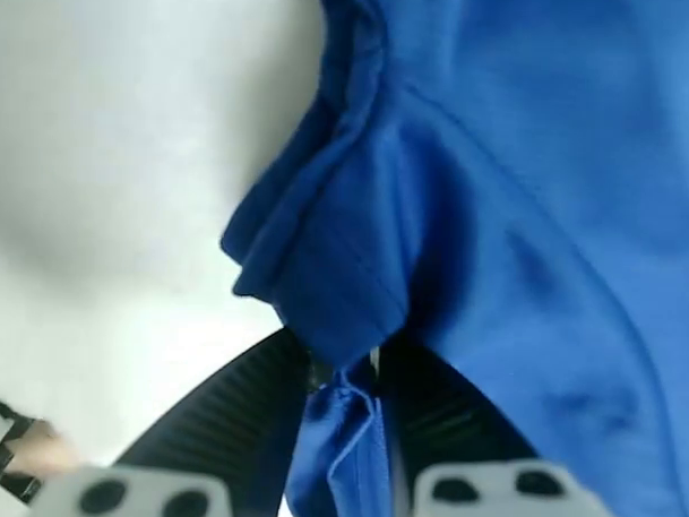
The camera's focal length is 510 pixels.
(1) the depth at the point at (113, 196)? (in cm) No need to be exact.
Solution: 11 cm
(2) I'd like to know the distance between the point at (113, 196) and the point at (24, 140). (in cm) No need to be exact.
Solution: 2 cm
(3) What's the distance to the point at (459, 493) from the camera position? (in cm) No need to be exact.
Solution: 7 cm
